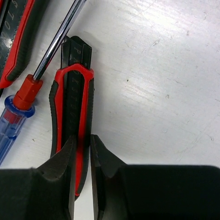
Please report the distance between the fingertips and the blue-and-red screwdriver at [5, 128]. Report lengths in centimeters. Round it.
6 centimetres
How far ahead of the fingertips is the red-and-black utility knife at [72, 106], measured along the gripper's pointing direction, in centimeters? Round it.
1 centimetre
